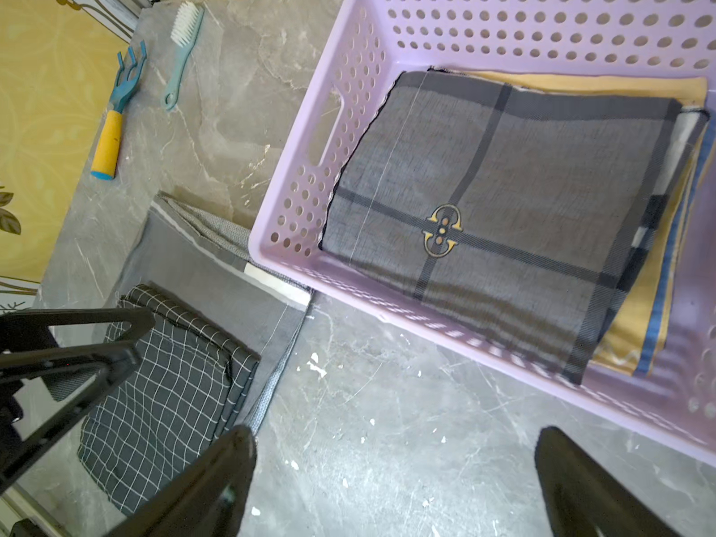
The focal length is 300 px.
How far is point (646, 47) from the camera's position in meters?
0.202

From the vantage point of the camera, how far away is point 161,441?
346 mm

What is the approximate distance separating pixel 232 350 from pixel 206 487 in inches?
10.45

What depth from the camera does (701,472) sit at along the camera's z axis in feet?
0.584

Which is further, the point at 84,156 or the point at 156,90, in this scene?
the point at 84,156

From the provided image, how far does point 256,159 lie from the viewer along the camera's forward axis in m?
0.399

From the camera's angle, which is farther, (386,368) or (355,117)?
(355,117)

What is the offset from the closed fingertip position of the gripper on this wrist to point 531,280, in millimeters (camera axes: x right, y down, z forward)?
(115, -43, 112)

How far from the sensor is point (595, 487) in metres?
0.063

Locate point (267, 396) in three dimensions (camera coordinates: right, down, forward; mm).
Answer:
(-88, 120, 313)

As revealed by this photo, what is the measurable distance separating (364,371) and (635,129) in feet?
0.905

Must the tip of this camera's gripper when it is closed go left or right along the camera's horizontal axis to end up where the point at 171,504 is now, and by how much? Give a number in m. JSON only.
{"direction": "left", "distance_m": 0.050}

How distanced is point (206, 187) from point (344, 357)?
28.9cm

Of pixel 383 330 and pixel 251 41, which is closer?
pixel 383 330

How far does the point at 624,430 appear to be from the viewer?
199mm

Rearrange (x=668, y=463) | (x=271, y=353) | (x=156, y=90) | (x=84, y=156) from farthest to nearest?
(x=84, y=156), (x=156, y=90), (x=271, y=353), (x=668, y=463)

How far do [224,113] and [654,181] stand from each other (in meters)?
0.482

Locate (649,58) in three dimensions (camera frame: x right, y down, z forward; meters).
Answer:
(0.223, -0.150, 0.209)

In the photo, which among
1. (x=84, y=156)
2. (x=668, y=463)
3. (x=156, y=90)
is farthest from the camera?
(x=84, y=156)

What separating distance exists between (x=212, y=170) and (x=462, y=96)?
333 mm

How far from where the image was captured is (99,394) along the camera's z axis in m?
0.177

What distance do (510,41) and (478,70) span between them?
0.134 ft

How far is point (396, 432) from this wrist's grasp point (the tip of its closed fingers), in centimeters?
19.1

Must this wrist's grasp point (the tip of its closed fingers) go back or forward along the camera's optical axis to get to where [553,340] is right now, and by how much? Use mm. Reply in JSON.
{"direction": "forward", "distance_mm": 99}

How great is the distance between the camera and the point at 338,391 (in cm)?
29.2

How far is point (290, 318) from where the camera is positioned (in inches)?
12.42

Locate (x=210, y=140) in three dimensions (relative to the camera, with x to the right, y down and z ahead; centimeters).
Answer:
(-20.1, -16.5, 44.1)
